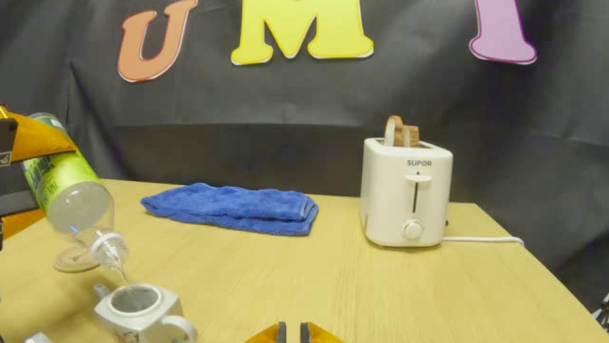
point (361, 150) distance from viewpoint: 669mm.
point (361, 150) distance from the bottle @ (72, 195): 580mm.
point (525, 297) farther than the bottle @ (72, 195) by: 83mm.
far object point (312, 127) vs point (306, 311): Point (312, 127).
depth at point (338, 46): 633mm.
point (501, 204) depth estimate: 578mm.
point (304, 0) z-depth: 636mm.
